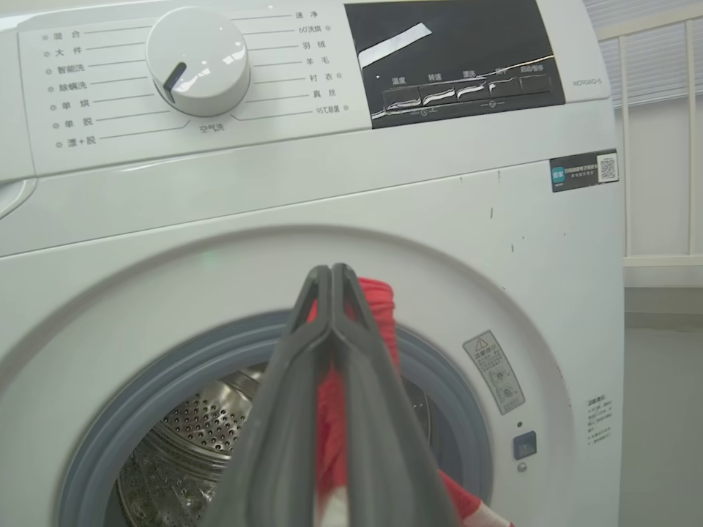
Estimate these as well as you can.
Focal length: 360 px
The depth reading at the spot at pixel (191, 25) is 7.3 in.
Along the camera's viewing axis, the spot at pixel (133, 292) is 8.7 in out.
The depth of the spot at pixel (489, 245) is 10.4 in.
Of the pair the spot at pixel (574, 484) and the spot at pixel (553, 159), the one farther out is the spot at pixel (574, 484).
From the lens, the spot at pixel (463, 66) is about 9.6 in away.
